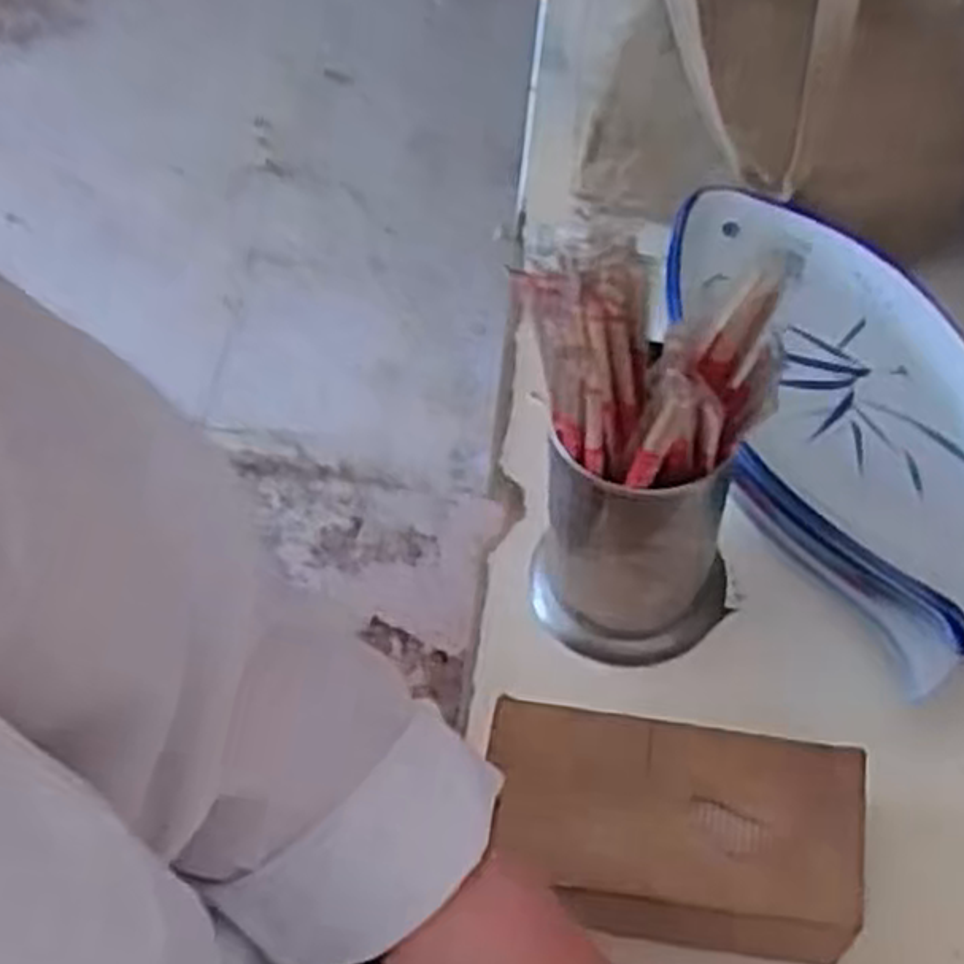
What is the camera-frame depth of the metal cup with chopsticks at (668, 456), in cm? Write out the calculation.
Edge pixels: (631, 250), (602, 663)
Physical span across the line of sight ≈ 22.1 cm
Span in the image = √((631 - 602)² + (663 - 250)²) = 414 px
Focal length ≈ 1200 px
Depth = focal length × physical span / span in the image = 1200 × 22.1 / 414 = 64.1 cm
